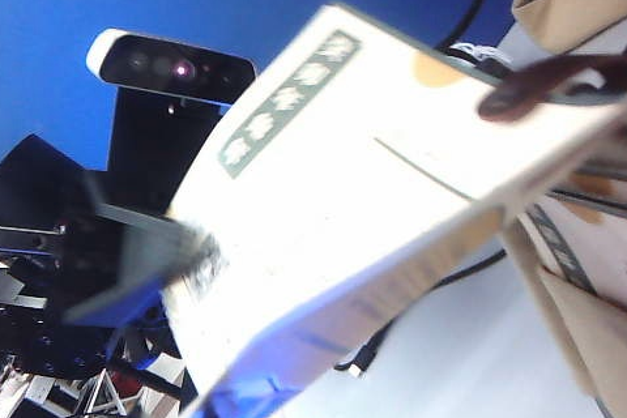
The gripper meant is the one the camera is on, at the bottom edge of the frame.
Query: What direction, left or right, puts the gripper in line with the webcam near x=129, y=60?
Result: left
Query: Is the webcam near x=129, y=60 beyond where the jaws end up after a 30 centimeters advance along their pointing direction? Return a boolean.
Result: False
